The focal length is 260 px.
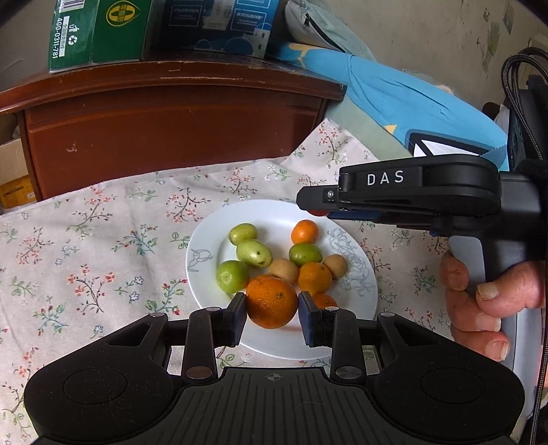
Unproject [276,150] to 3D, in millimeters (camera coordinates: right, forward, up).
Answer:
(2, 406, 141)

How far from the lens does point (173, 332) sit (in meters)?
0.091

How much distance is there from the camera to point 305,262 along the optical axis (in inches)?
10.10

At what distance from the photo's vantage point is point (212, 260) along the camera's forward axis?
242mm

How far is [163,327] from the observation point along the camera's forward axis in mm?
85

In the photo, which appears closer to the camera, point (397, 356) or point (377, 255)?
point (397, 356)

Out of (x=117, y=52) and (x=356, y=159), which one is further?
(x=356, y=159)

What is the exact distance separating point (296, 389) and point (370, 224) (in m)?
0.341

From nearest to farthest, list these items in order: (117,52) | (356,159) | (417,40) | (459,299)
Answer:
1. (459,299)
2. (117,52)
3. (356,159)
4. (417,40)

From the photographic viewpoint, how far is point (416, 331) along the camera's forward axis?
78mm

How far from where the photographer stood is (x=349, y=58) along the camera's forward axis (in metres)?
0.341

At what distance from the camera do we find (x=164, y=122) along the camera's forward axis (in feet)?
0.903

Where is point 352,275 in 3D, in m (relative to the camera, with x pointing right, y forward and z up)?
(0.087, 0.276, -0.044)

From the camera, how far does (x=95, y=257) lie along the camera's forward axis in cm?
21.4

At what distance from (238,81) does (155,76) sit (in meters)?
0.103

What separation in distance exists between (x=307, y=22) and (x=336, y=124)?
0.225 meters

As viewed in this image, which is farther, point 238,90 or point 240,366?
point 238,90

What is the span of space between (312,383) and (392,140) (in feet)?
1.132

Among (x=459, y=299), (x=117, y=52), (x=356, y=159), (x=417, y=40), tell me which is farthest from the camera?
(x=417, y=40)

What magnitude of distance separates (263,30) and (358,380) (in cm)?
56.4

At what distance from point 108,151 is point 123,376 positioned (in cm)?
30.0

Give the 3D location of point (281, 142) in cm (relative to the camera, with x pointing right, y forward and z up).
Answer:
(1.0, 39.8, 15.3)

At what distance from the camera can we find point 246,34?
393 mm
